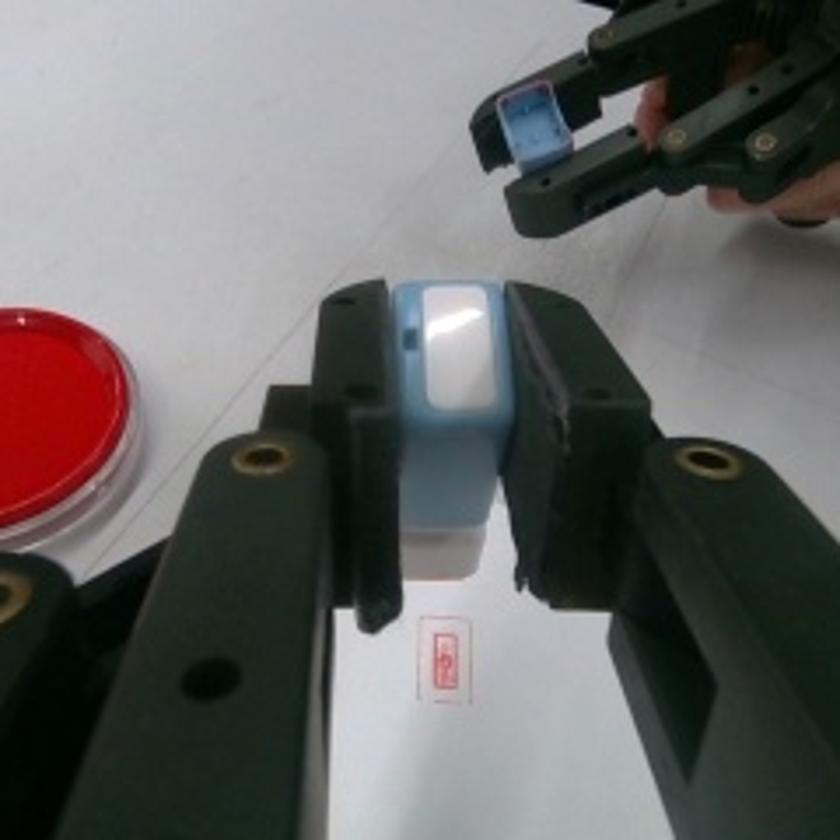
Depth comparison between the cap at (530, 124) and the light-blue stamp at (449, 376): which is farther? The cap.
Do you know how wide the cap at (530, 124) is? Approx. 0.017 m.
